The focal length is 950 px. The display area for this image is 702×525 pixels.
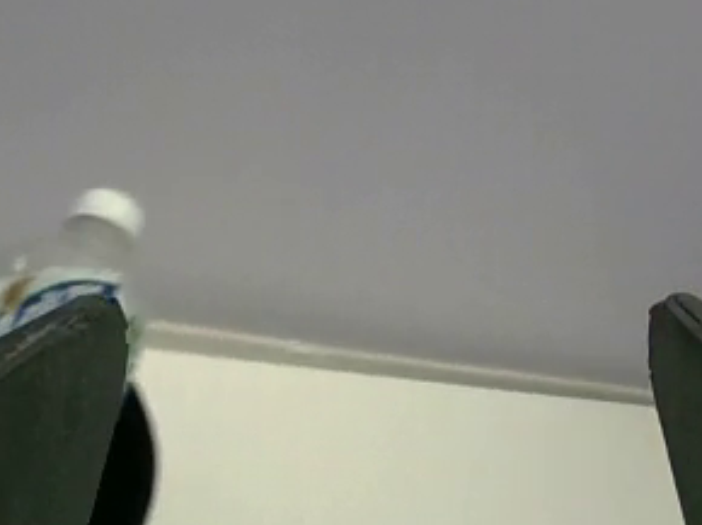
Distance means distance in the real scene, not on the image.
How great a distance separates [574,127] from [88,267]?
1.787ft

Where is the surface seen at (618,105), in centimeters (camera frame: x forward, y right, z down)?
(81.5, 23.6, -13.9)

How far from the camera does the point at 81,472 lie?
0.448ft

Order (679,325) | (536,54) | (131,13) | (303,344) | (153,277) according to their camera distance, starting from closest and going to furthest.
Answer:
(679,325) < (131,13) < (536,54) < (153,277) < (303,344)

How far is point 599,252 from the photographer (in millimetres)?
925

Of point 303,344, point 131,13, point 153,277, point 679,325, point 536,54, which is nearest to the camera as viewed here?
point 679,325

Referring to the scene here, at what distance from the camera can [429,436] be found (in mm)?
859

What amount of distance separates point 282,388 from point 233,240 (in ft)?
0.441

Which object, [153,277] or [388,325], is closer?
[153,277]

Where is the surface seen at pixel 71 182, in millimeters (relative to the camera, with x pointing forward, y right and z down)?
(748, -216, -63)

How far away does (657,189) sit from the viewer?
0.890 metres

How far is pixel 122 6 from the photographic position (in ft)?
2.186

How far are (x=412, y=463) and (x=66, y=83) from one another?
1.373ft

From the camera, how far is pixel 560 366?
3.355 ft

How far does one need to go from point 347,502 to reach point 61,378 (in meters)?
0.654

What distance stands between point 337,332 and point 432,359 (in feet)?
0.368

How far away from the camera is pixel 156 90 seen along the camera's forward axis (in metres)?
0.714

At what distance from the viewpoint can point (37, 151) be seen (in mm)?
724

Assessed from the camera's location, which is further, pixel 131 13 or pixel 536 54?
pixel 536 54

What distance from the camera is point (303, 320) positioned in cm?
89.3

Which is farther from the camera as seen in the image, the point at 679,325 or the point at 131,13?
the point at 131,13

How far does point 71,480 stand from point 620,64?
2.416 feet

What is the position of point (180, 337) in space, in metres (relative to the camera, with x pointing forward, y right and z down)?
(0.840, -0.146, 0.064)
